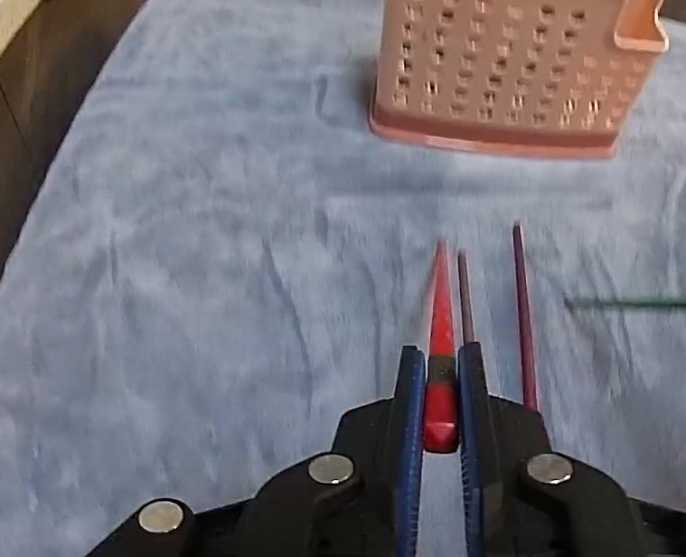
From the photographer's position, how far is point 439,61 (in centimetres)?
31.8

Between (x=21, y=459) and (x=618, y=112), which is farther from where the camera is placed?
(x=618, y=112)

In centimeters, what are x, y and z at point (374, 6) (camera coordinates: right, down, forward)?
(2.2, -24.4, 46.1)

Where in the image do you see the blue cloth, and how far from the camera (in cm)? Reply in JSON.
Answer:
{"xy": [186, 262], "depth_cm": 32.2}

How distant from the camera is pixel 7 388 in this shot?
276 millimetres

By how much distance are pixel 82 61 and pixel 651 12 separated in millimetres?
581

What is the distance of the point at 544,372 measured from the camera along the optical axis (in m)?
0.292

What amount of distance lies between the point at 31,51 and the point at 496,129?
0.436 metres

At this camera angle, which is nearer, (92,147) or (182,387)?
(182,387)

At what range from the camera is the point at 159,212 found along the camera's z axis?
33.9cm

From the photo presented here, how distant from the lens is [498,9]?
0.906 ft

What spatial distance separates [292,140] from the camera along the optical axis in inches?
14.65

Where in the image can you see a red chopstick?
(441, 325)

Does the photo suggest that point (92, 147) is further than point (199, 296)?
Yes

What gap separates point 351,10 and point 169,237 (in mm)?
270

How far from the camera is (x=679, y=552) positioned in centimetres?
6.3

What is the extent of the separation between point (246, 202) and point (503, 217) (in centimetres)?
16.5

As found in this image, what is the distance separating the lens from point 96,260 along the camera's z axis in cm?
32.1

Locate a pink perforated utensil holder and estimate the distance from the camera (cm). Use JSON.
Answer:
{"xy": [498, 59], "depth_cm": 30.7}

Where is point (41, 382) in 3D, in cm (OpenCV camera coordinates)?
(-17.3, 6.2, 28.0)
